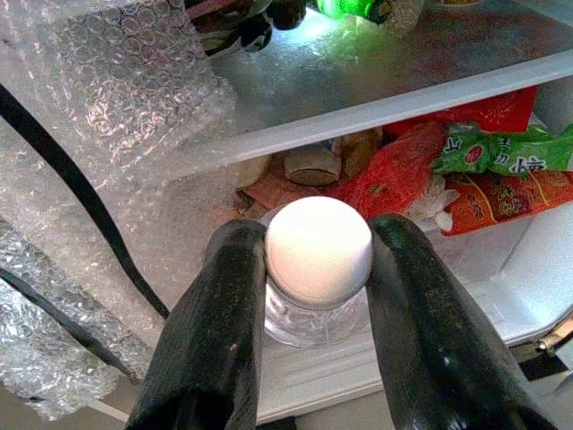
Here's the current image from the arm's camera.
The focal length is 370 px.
Q1. What's the depth to the white cap at pixel (x=319, y=247)?
A1. 90 millimeters

Q2. Camera-wise, pixel (x=1, y=253) or pixel (x=108, y=252), which is closer?
A2. pixel (x=1, y=253)

Q3. What's the camera's distance to pixel (x=78, y=258)?
A3. 244 millimeters

